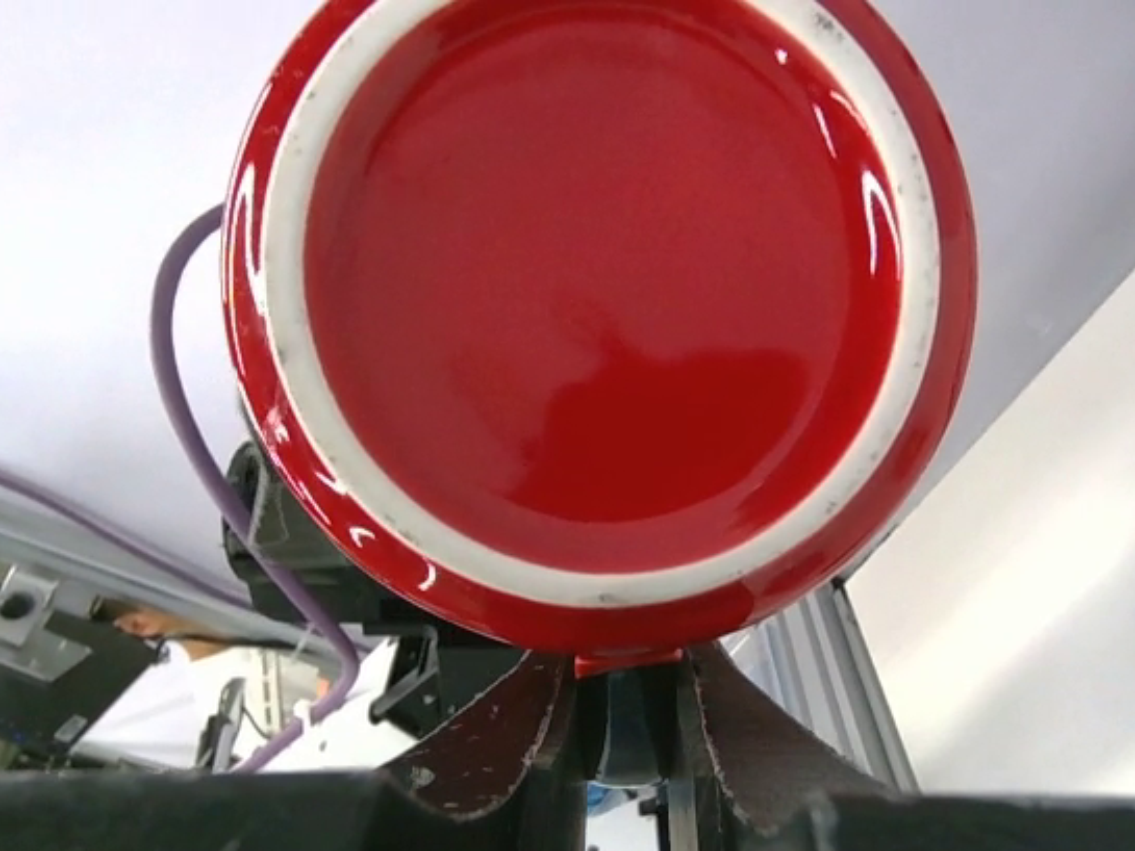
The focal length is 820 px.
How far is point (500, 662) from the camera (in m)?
0.318
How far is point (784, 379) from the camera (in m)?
0.093
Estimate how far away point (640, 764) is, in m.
0.117
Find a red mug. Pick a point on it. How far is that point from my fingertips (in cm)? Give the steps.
Where the fingertips would meet: at (633, 617), depth ≈ 14.9 cm
Red mug: at (600, 281), depth ≈ 9.1 cm
Forward = object depth − fingertip depth = 9.1 − 14.9 = -5.8 cm
Right of the fingertips ≈ -0.2 cm
Down from the fingertips ≈ -4.5 cm
Distance = √(forward² + right² + down²) = √((-5.8)² + (-0.2)² + (-4.5)²) = 7.3 cm
